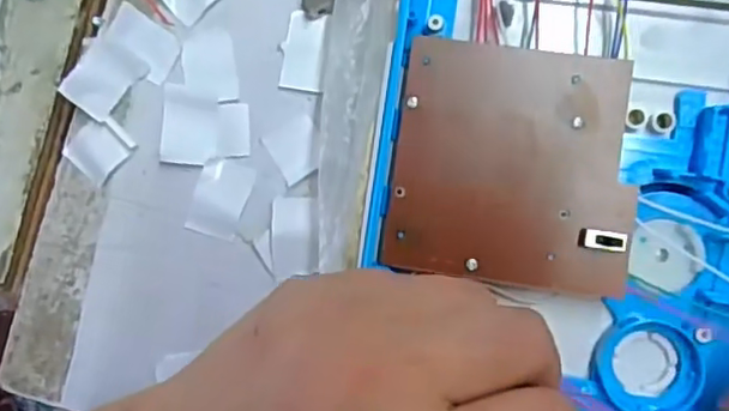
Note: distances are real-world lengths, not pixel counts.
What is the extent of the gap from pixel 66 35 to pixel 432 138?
14.2 centimetres

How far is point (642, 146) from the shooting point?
23.5cm

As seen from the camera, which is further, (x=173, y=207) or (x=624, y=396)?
(x=173, y=207)

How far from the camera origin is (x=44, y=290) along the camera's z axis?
28.3 centimetres

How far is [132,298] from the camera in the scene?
11.06 inches

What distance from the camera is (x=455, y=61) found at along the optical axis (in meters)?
0.23

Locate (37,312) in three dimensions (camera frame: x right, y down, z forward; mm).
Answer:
(-126, 41, 283)

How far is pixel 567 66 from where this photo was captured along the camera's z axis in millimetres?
230

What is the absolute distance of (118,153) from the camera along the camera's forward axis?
0.912 ft

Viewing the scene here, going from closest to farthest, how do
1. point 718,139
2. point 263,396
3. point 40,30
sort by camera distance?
1. point 263,396
2. point 718,139
3. point 40,30

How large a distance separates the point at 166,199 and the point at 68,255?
0.04m

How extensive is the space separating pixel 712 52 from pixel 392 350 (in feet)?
0.47

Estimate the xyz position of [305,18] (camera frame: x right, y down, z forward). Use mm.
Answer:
(-22, -70, 273)

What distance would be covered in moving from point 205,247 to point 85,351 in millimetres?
62

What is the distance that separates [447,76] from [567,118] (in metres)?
0.04

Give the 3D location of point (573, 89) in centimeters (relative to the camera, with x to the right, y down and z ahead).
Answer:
(6.5, -3.6, 23.0)

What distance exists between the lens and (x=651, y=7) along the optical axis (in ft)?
0.77

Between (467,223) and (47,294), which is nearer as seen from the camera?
(467,223)

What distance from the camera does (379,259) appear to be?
0.23 meters

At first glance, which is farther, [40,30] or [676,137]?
[40,30]

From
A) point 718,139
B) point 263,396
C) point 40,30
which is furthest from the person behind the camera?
point 40,30

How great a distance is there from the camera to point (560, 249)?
22.9 cm

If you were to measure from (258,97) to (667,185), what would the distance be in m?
0.14
